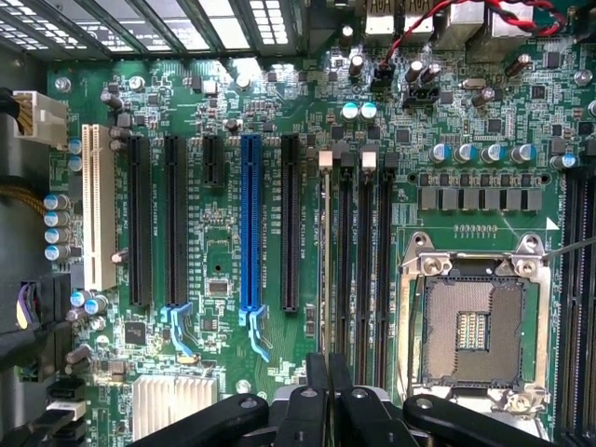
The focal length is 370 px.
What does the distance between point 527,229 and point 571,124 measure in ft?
0.186

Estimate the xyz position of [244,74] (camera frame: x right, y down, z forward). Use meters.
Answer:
(-0.028, -0.081, 0.193)

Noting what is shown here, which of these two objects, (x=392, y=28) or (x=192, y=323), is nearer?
(x=392, y=28)

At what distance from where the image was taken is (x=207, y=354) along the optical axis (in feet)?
0.662

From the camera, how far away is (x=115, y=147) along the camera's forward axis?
0.188 metres

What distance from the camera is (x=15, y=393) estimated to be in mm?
196

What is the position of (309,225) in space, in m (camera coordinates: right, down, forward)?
(0.007, -0.001, 0.194)

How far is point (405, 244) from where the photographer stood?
0.627ft

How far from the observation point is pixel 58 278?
19.6cm

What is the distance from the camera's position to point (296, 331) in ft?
0.648

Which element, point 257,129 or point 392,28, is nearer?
point 392,28

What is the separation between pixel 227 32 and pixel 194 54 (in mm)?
31

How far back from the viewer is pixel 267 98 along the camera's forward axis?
0.634ft

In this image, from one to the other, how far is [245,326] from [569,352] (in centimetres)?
16.9

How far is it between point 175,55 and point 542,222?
0.209 m

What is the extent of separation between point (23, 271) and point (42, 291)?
18mm

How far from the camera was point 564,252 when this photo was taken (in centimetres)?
17.0

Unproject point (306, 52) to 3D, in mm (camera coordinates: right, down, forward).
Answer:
(5, -91, 189)

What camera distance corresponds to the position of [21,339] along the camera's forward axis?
148mm

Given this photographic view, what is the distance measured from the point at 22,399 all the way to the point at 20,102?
6.18 inches
